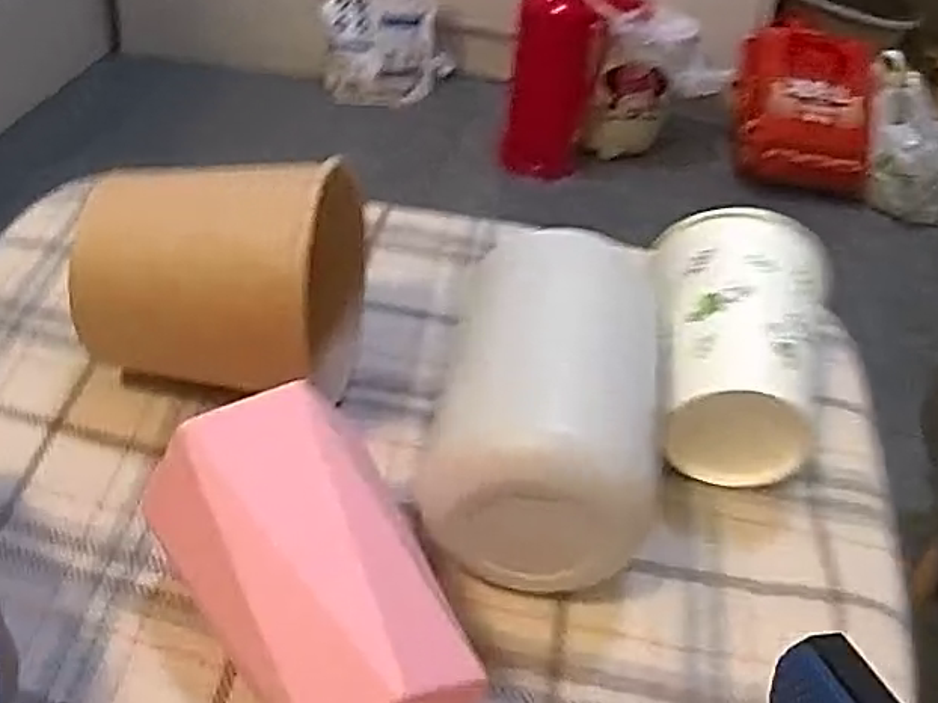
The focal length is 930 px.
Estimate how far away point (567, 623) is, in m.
0.276
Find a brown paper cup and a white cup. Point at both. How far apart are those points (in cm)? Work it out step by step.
Brown paper cup: pixel (201, 273), depth: about 29.6 cm
White cup: pixel (745, 281), depth: about 31.1 cm
Offset across the image: about 18.6 cm
Depth offset = 31.1 - 29.6 = 1.5 cm
Total distance = sqrt(offset across the image^2 + depth offset^2) = sqrt(18.6^2 + 1.5^2) = 18.7 cm
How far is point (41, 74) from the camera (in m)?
1.647
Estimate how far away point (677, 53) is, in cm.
141.1
